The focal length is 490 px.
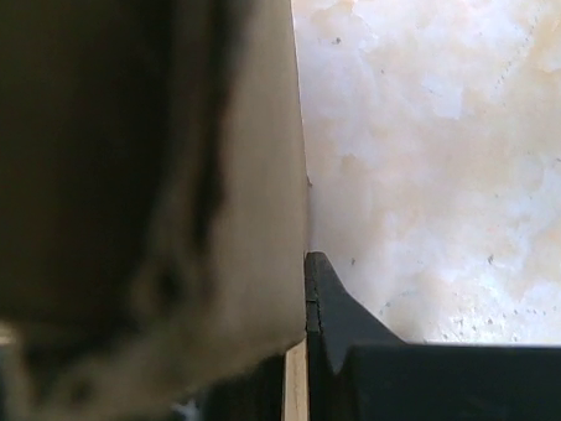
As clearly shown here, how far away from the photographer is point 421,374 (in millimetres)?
32

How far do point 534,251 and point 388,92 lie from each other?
85 millimetres

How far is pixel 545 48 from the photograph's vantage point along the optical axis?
0.184 m

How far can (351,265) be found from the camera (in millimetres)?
192

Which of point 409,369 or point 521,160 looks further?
point 521,160

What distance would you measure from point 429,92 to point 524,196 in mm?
55

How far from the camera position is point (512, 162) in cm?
18.4

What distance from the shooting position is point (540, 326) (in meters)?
0.179

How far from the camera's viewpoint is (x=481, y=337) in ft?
0.597

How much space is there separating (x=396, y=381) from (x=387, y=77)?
0.178m

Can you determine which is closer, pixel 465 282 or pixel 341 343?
pixel 341 343

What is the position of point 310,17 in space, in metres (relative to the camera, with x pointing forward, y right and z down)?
(0.200, 0.013, -0.080)

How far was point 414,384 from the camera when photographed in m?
0.032

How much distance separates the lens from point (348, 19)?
19.8 centimetres

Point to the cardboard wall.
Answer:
(245,147)

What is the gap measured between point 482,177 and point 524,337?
63mm

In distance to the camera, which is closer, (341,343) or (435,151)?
(341,343)

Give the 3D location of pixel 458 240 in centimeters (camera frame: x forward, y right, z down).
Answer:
(18.6, 7.0, 1.2)
